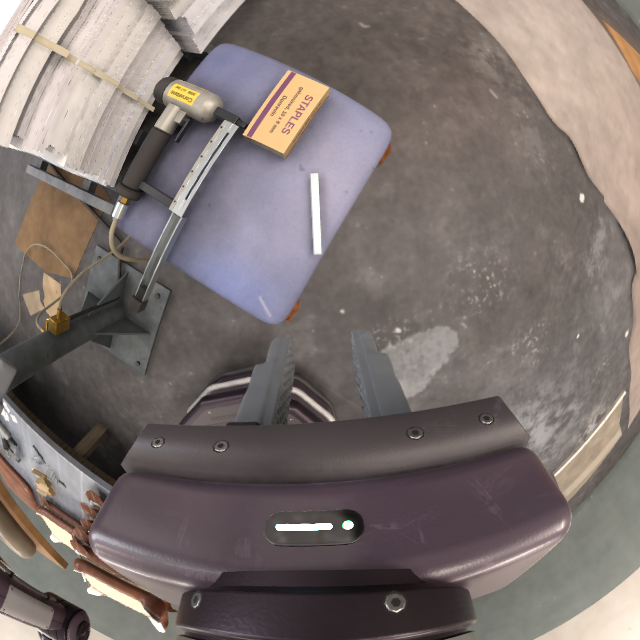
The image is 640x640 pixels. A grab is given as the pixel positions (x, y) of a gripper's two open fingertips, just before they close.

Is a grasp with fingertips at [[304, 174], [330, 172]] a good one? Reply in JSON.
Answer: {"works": false, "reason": "off_balance"}

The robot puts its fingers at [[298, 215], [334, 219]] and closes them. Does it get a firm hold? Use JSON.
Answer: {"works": true}

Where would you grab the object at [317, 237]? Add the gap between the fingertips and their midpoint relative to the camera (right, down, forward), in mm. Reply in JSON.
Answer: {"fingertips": [[304, 213], [328, 212]], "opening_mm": 33, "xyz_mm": [-5, -146, 374]}

